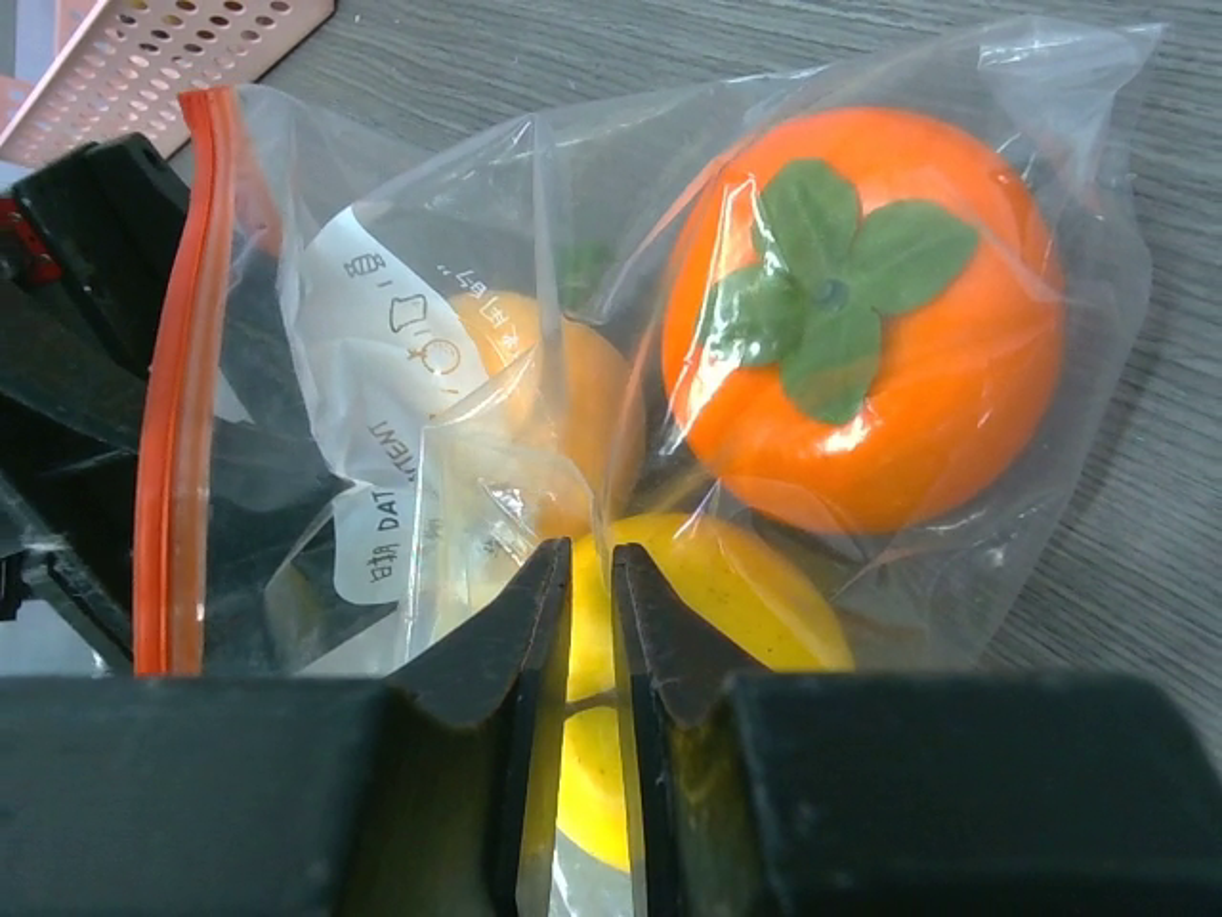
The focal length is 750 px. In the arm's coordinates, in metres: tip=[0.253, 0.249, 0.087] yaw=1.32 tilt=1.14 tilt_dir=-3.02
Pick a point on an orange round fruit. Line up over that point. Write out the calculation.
Orange round fruit: pixel (961, 381)
Going straight down, the gripper lands at: (601, 557)
Gap right in the image ≈ 0.066 m
Gap up in the image ≈ 0.030 m
Image right, in the arm's axes = (cos(yaw), sin(yaw)) = (cos(1.32), sin(1.32)) = (0.248, 0.969)
Image up, in the arm's axes = (-sin(yaw), cos(yaw)) = (-0.969, 0.248)
Move = gap right × image right + gap up × image up = 0.066 × (0.248, 0.969) + 0.030 × (-0.969, 0.248) = (-0.013, 0.071) m
Target = tip + move = (0.253, 0.249) + (-0.013, 0.071) = (0.240, 0.320) m
Length of the move = √((-0.013)² + 0.071²) = 0.072 m
Lined up before the move (within 0.02 m)? 0.072 ≥ 0.02, so no
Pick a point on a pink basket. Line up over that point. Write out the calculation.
Pink basket: pixel (125, 65)
Going straight down, the gripper lands at: (601, 557)
Gap right in the image ≈ -0.325 m
Gap up in the image ≈ 0.262 m
Image right, in the arm's axes = (cos(yaw), sin(yaw)) = (cos(1.32), sin(1.32)) = (0.248, 0.969)
Image up, in the arm's axes = (-sin(yaw), cos(yaw)) = (-0.969, 0.248)
Move = gap right × image right + gap up × image up = -0.325 × (0.248, 0.969) + 0.262 × (-0.969, 0.248) = (-0.334, -0.250) m
Target = tip + move = (0.253, 0.249) + (-0.334, -0.250) = (-0.081, -0.001) m
Length of the move = √((-0.334)² + (-0.250)²) = 0.417 m
Lined up before the move (within 0.02 m)? 0.417 ≥ 0.02, so no
